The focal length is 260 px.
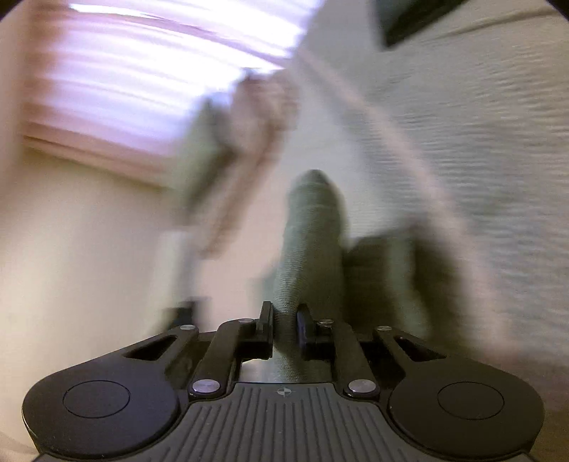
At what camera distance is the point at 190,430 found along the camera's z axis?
4.1 cm

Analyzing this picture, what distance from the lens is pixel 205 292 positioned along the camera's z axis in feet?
3.639

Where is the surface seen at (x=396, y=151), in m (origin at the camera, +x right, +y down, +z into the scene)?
(0.135, -0.112, 0.277)

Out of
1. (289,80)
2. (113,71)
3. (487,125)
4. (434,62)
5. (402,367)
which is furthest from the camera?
(113,71)

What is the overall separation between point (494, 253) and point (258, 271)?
0.500 meters

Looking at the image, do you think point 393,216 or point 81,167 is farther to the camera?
point 81,167

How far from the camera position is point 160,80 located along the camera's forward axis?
158.0 centimetres

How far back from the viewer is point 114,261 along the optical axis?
5.967 ft

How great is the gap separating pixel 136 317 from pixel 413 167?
203.5 centimetres

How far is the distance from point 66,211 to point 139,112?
108.7 centimetres

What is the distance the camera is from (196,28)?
1.299 m

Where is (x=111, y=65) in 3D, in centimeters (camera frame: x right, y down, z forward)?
(-137.0, -144.8, 137.7)

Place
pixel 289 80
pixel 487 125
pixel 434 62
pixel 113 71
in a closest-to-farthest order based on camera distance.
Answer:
pixel 487 125 → pixel 434 62 → pixel 289 80 → pixel 113 71

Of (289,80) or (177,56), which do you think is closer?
(289,80)

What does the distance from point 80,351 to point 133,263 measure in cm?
85.2

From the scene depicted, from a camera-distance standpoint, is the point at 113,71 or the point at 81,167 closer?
the point at 113,71

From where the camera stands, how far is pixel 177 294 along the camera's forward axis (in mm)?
1596

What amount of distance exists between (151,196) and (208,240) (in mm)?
1543

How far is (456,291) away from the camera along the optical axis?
17.3cm

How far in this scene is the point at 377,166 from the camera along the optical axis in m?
0.305

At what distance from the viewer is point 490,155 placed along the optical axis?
15.9cm

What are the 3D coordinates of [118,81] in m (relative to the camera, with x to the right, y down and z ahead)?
(-1.337, -1.339, 1.508)

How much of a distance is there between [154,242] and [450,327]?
2.251m
